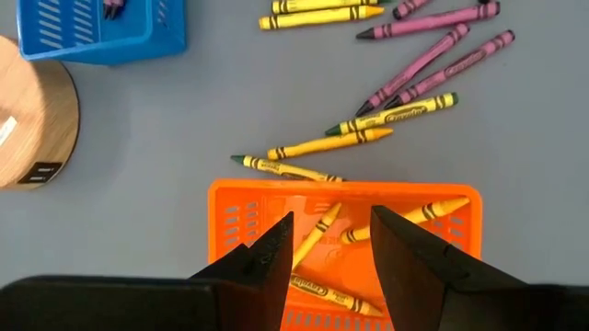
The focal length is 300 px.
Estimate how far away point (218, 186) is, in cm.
18.2
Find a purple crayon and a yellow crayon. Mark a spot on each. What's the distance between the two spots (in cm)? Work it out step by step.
Purple crayon: at (446, 42), depth: about 19.8 cm
Yellow crayon: at (336, 142), depth: about 21.6 cm
Gap in the image plane: about 9.7 cm
Depth gap = 21.6 - 19.8 = 1.8 cm
Distance = sqrt(gap in the image plane^2 + depth gap^2) = sqrt(9.7^2 + 1.8^2) = 9.9 cm
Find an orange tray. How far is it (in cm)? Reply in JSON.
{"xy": [250, 203], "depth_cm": 21.9}
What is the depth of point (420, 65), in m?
0.20
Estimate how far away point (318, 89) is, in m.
0.23
